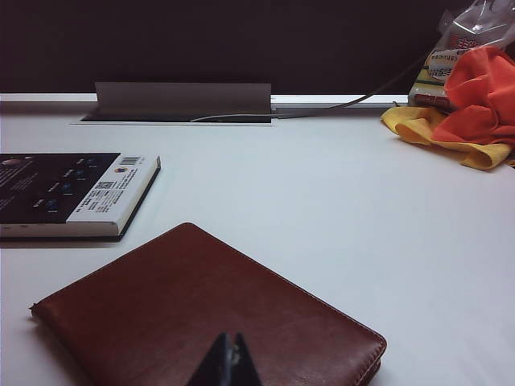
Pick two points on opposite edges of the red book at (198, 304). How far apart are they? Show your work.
Physical size ≈ 22.5 cm
Edge pixels: (35, 304), (327, 304)
Size in the image = 327 − 35 = 292 px
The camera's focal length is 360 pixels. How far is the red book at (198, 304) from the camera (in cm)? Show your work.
Distance = focal length × physical size ÷ size in the image = 360 × 22.5 ÷ 292 = 27.7 cm
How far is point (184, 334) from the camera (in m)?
0.254
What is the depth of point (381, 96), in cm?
79.5
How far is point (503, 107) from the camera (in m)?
0.579
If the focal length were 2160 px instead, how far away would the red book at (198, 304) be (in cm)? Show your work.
Distance = focal length × physical size ÷ size in the image = 2160 × 22.5 ÷ 292 = 166.4 cm
